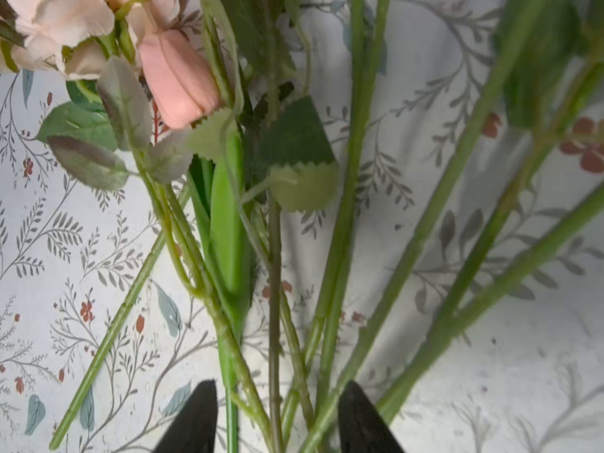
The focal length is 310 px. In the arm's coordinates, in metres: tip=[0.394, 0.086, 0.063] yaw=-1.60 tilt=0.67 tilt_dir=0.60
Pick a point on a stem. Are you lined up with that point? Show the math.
Stem: at (153, 255)
Spot straight below the gripper: (320, 349)
Offset right in the image ≈ -0.098 m
Offset up in the image ≈ 0.036 m
Image right, in the arm's axes = (cos(yaw), sin(yaw)) = (cos(-1.60), sin(-1.60)) = (-0.029, -1.000)
Image up, in the arm's axes = (-sin(yaw), cos(yaw)) = (1.000, -0.029)
Move = offset right × image right + offset up × image up = -0.098 × (-0.029, -1.000) + 0.036 × (1.000, -0.029) = (0.039, 0.097) m
New position = tip + move = (0.394, 0.086) + (0.039, 0.097) = (0.433, 0.183) m
Distance to move = √(0.039² + 0.097²) = 0.105 m
Lined up (within 0.02 m)? 0.105 ≥ 0.02, so no
